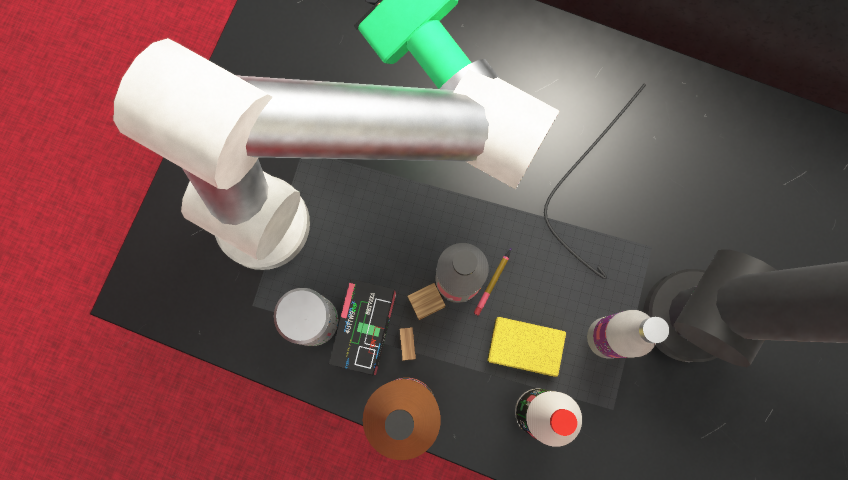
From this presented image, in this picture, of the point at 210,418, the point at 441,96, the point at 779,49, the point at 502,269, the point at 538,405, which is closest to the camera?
the point at 441,96

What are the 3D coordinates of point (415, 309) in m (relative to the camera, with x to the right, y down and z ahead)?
(-0.012, 0.099, 1.067)

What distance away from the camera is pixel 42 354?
190.5 centimetres

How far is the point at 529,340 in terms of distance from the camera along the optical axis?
1066 millimetres

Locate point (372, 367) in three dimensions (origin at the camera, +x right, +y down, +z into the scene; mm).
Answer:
(-69, 172, 1011)

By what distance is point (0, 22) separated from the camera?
2.06 m

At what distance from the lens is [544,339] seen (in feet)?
3.50

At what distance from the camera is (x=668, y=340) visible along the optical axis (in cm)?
105.7

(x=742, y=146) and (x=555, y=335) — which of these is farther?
(x=742, y=146)

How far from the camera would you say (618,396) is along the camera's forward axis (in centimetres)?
107.8

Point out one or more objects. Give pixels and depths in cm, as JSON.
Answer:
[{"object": "bottle", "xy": [626, 334], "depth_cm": 92.3}, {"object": "block", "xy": [407, 344], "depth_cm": 106.7}]

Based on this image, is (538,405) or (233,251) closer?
(538,405)

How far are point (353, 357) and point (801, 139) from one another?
75.0 cm

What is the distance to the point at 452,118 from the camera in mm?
810

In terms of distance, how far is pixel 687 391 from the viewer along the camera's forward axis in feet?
3.54

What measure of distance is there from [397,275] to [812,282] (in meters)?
0.57

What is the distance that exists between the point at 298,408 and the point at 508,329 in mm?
969

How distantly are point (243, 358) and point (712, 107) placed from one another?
800 millimetres
